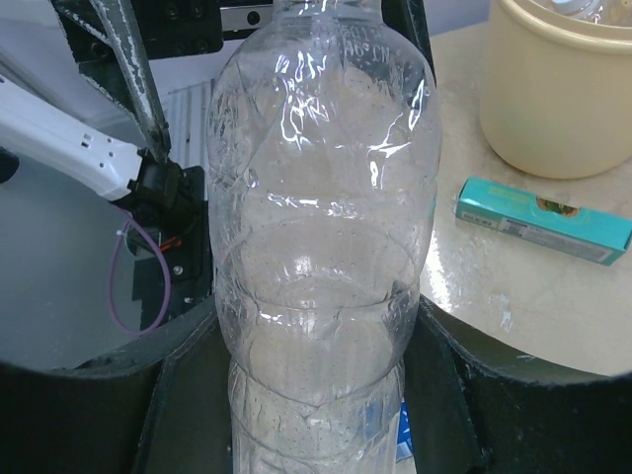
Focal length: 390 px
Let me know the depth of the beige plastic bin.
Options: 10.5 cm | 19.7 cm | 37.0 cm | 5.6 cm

37.0 cm

